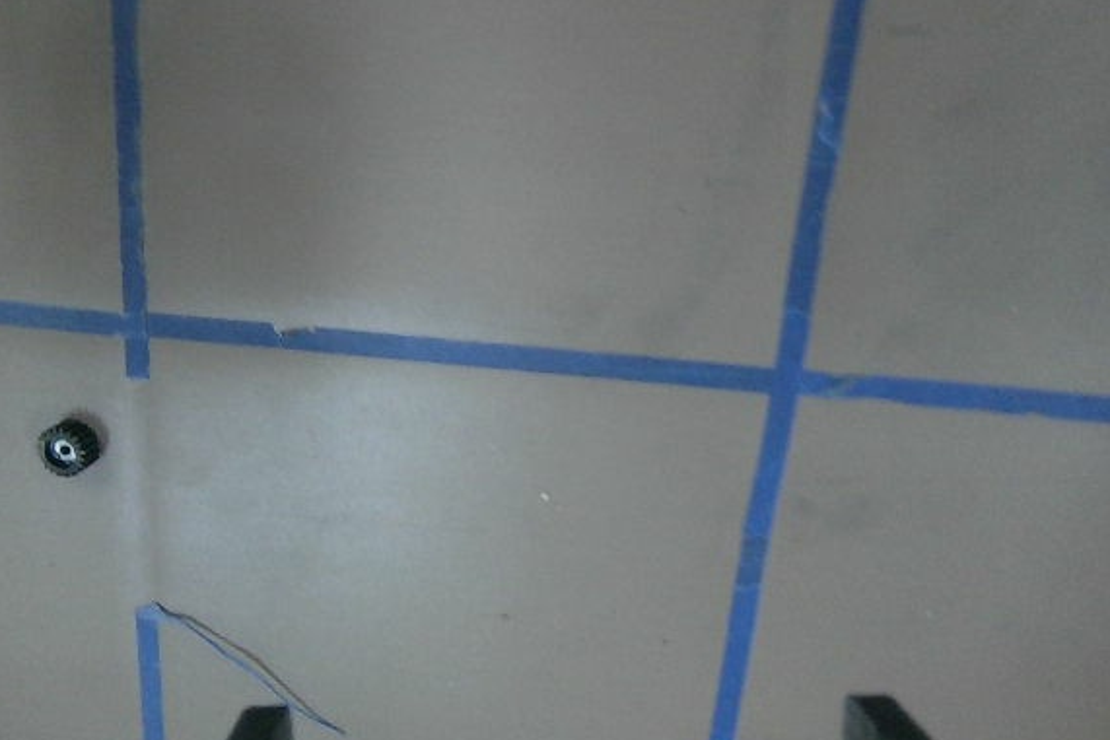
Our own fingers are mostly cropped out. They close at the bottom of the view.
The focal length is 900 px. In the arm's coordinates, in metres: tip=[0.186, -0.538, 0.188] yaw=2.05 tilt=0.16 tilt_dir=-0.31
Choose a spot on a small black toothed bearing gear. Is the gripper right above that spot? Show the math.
Small black toothed bearing gear: at (70, 443)
Going straight down, the gripper lands at: (585, 437)
Gap right in the picture ≈ -0.203 m
Gap up in the picture ≈ -0.002 m
Picture right, in the arm's axes = (cos(yaw), sin(yaw)) = (cos(2.05), sin(2.05)) = (-0.461, 0.887)
Picture up, in the arm's axes = (-sin(yaw), cos(yaw)) = (-0.887, -0.461)
Move = gap right * picture right + gap up * picture up = -0.203 * (-0.461, 0.887) + (-0.002) * (-0.887, -0.461) = (0.095, -0.179) m
Target = tip + move = (0.186, -0.538) + (0.095, -0.179) = (0.281, -0.717) m
Distance to move = sqrt(0.095^2 + (-0.179)^2) = 0.203 m
Lined up (within 0.02 m)? 0.203 >= 0.02, so no
